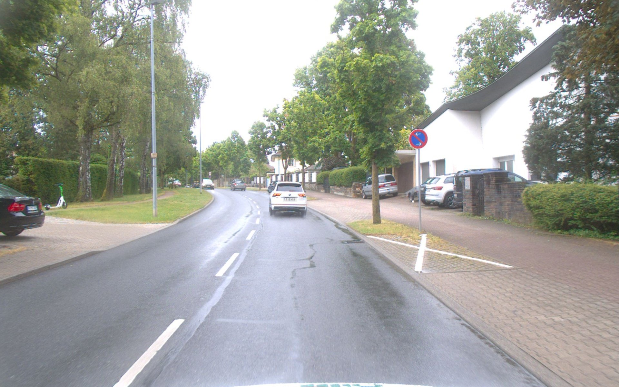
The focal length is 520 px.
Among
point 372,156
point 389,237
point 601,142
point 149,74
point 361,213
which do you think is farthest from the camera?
point 149,74

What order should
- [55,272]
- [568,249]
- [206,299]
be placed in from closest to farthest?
[206,299] → [55,272] → [568,249]

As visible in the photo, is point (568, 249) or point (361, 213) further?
point (361, 213)

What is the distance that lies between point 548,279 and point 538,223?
8856mm

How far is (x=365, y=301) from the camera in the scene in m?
6.92

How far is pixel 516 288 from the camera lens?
24.5 ft

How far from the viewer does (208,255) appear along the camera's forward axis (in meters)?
11.0

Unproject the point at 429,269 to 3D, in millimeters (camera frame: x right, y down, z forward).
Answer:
(2034, 1340, 9236)

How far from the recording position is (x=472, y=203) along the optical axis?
71.8 feet

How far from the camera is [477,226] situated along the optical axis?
16.4 meters

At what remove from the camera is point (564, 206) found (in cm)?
1437

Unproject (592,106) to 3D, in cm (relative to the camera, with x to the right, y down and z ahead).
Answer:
(847, -243, 1586)

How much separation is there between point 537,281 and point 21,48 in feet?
36.0

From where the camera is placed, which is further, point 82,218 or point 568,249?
point 82,218

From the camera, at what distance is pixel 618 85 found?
51.9 feet

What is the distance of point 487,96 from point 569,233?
17.2 metres

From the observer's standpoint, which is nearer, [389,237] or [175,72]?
[389,237]

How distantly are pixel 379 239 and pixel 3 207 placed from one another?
962 centimetres

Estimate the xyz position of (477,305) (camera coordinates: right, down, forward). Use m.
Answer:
(2.06, 1.39, 6.57)

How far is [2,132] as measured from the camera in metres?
51.9

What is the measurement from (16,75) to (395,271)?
8.82m

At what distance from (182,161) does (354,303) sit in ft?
213

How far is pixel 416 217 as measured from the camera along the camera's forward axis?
68.8 feet
